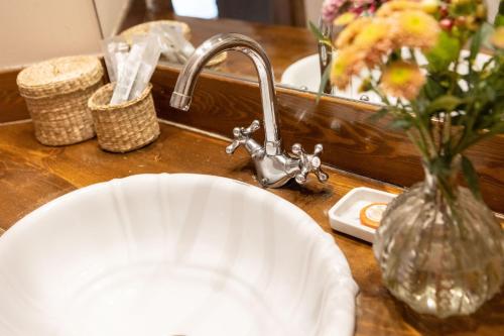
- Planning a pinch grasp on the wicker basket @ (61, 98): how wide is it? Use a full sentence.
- Width-wise, the wicker basket @ (61, 98) comes in at 97 millimetres.
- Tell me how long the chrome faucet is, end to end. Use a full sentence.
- End to end, the chrome faucet spans about 202 millimetres.
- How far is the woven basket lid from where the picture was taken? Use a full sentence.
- Along the camera's viewing axis, the woven basket lid is 1146 millimetres out.
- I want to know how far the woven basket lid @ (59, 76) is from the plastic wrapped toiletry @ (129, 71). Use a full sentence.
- The vector from the woven basket lid @ (59, 76) to the plastic wrapped toiletry @ (129, 71) has a length of 100 millimetres.
